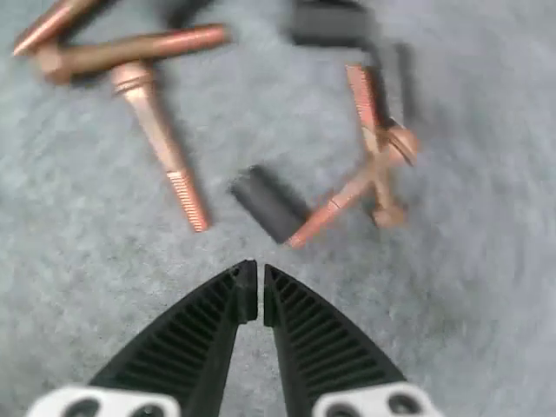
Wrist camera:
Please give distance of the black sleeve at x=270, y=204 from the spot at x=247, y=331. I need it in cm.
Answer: about 6.9 cm
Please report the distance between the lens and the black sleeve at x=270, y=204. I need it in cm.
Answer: about 17.5 cm
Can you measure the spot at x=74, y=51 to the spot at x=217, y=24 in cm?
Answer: about 5.8 cm
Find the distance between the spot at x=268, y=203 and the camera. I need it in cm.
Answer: about 17.5 cm
